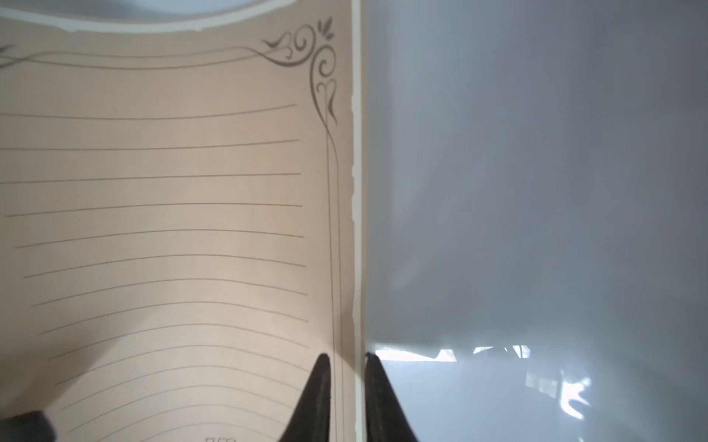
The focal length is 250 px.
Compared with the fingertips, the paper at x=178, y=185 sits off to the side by 68 mm left.
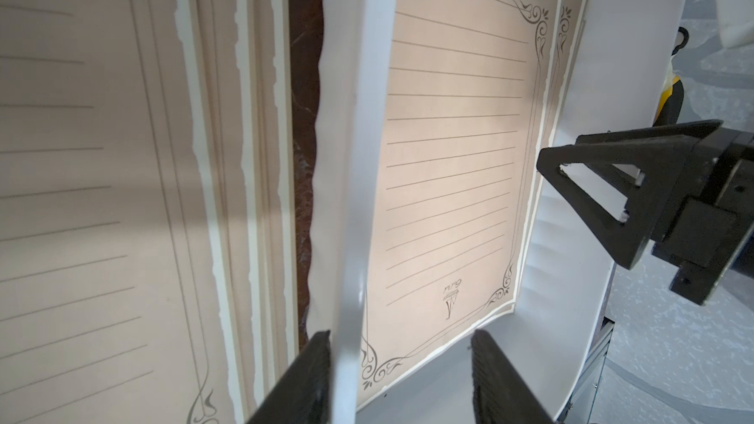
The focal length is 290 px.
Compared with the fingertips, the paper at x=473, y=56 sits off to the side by 45 mm right.
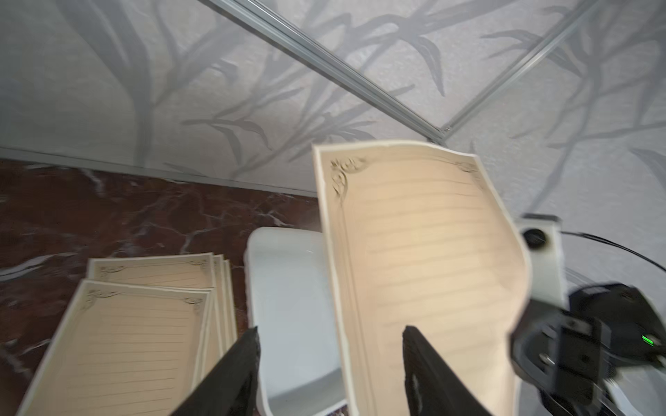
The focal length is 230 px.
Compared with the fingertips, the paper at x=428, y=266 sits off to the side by 73 mm right.
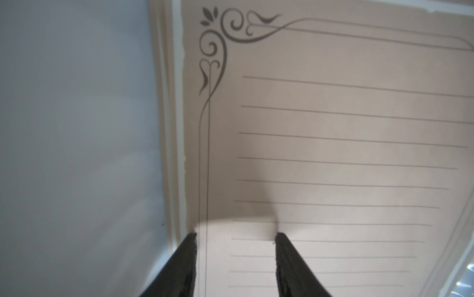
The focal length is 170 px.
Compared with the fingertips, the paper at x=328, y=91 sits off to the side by 43 mm right.
